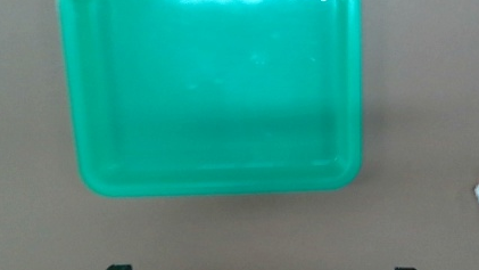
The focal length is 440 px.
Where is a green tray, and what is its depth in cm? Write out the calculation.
Pixel: (72, 59)
Opposite edges: (67, 84), (360, 72)
Span in pixels = √((360 - 67)² + (84 - 72)²) = 293 px
Real span ≈ 33.6 cm
Depth = focal length · real span / span in pixels = 440 · 33.6 / 293 = 50.5 cm
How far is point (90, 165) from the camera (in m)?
0.520
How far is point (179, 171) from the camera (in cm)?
55.3
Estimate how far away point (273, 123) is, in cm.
54.4
